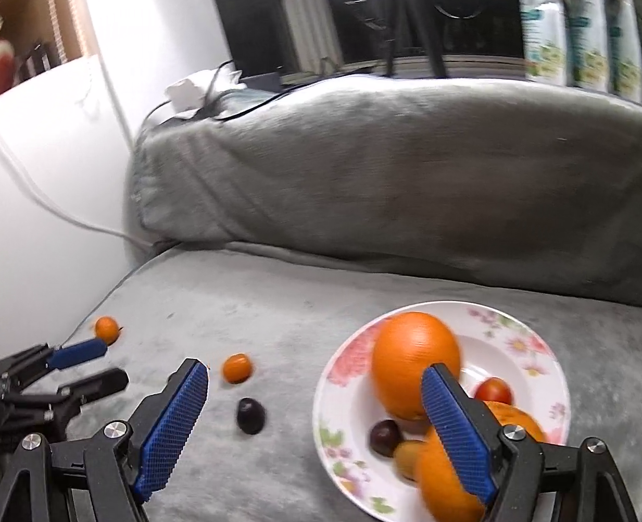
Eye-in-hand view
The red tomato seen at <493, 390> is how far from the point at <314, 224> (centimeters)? 25.0 cm
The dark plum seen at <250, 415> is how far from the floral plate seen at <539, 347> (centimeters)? 22.5 cm
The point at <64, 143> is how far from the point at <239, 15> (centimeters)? 63.7 cm
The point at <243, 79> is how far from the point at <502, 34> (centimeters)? 85.2 cm
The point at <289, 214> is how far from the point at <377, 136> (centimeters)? 14.4 cm
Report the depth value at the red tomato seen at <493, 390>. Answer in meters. 0.177 m
